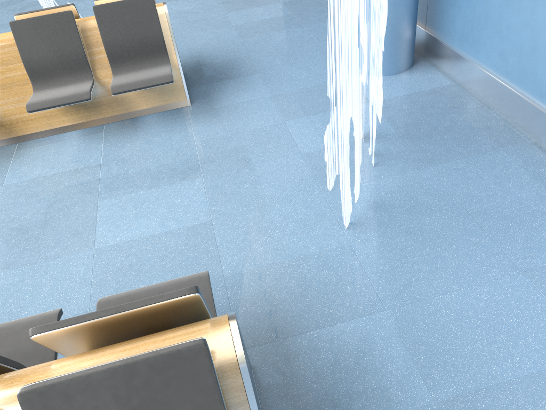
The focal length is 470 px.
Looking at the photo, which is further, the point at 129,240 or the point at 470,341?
the point at 129,240

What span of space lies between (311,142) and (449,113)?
110 cm

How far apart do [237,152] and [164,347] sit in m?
2.42

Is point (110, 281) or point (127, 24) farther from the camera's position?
point (127, 24)

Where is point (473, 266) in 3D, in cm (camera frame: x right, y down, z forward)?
(105, 32, 247)

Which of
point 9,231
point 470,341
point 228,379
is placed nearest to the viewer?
point 228,379

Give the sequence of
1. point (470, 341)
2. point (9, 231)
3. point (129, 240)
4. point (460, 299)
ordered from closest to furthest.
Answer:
1. point (470, 341)
2. point (460, 299)
3. point (129, 240)
4. point (9, 231)

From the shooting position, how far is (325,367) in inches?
83.9

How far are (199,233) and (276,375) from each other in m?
1.09

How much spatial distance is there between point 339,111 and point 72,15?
8.83 feet

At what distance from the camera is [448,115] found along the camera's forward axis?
11.9 ft

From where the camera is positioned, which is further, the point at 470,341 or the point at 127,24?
the point at 127,24

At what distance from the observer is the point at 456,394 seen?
77.5 inches

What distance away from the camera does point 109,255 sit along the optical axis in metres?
2.85

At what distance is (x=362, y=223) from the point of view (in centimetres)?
281

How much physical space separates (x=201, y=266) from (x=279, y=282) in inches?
18.7

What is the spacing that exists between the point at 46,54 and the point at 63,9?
426 millimetres

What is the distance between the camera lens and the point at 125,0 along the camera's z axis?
3823mm

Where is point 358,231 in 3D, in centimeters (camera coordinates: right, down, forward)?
(50, 16, 276)

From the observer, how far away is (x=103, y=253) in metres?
2.87

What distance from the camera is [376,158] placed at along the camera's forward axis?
130 inches

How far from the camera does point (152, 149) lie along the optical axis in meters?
3.73

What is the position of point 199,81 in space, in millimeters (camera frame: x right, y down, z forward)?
(-712, -1199, 4594)
